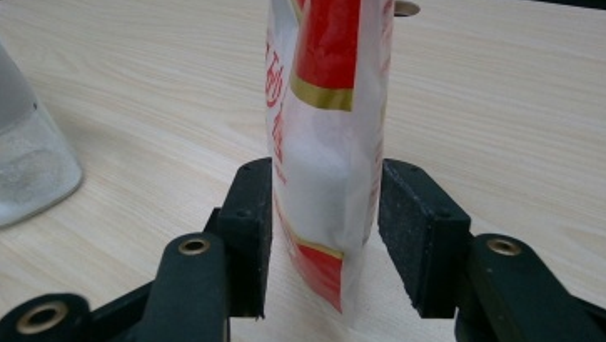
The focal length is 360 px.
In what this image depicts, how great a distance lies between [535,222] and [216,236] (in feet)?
0.724

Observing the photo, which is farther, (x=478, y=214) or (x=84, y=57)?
(x=84, y=57)

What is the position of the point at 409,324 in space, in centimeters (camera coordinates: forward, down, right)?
(18.6, 7.8, 5.4)

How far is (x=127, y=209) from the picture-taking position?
24.4 cm

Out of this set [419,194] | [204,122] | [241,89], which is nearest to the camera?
[419,194]

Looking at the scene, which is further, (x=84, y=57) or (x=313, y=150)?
(x=84, y=57)

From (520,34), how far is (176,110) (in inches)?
14.23

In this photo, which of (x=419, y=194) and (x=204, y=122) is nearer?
(x=419, y=194)

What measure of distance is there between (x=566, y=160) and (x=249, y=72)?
27.3 centimetres

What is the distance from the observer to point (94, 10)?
48.3cm

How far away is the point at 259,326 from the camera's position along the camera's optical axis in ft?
0.617

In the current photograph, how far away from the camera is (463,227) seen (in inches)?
2.89

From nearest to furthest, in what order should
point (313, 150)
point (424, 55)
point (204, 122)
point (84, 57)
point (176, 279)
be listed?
1. point (176, 279)
2. point (313, 150)
3. point (204, 122)
4. point (424, 55)
5. point (84, 57)

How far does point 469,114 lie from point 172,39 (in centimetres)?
32.7

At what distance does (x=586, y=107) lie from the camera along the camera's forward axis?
0.976 ft

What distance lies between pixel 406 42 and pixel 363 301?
11.37 inches

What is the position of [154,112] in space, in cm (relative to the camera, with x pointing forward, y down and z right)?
(31.9, -5.2, -13.2)

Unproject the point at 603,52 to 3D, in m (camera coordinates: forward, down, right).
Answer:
(0.354, -0.116, 0.292)

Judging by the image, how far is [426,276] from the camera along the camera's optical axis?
7.7 centimetres

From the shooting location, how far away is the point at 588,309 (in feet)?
0.211

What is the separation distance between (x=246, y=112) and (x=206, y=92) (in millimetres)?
52

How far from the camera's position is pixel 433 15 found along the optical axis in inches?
16.63

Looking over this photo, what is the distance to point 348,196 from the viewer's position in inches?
3.60
